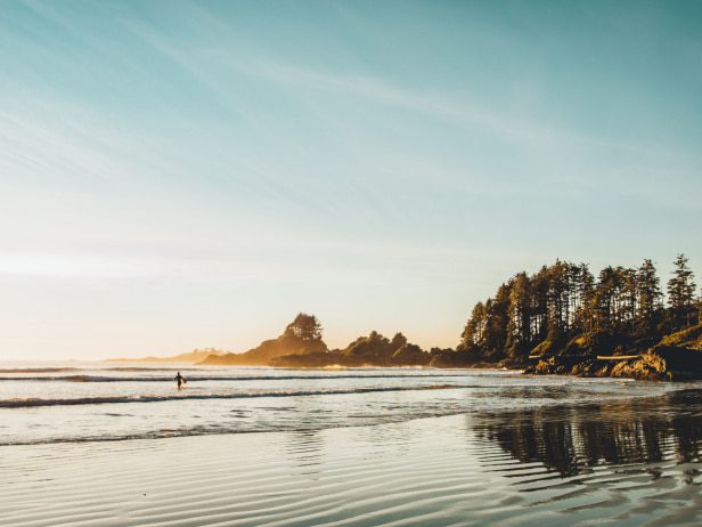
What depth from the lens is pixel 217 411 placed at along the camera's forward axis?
23.3 metres

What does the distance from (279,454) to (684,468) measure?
27.1 ft

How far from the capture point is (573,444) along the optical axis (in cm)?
1266

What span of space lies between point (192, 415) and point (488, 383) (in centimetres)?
3450

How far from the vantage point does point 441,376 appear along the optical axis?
215ft

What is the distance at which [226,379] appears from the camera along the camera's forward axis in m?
56.9

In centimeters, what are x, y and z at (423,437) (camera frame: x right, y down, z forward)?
(210, 509, 1463)

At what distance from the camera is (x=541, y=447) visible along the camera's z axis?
1221cm

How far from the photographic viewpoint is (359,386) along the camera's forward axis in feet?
147

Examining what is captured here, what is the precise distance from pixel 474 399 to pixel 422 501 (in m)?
23.3

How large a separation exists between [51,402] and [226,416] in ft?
41.5

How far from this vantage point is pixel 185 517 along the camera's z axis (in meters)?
6.57

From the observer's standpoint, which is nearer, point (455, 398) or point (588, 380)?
point (455, 398)

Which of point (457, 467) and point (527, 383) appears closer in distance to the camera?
point (457, 467)

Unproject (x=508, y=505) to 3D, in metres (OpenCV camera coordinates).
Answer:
(2.18, 3.36, 6.97)

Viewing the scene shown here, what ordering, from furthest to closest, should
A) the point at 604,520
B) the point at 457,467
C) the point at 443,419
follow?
the point at 443,419, the point at 457,467, the point at 604,520

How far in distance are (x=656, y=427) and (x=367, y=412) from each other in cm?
1139

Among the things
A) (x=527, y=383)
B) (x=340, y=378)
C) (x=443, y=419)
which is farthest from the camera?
(x=340, y=378)

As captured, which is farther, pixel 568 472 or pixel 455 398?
pixel 455 398

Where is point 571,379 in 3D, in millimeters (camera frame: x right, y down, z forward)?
(25715, 13575, 59073)

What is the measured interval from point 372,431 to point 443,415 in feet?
19.9

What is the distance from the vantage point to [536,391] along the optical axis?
36443 mm

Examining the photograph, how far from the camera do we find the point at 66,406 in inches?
1002
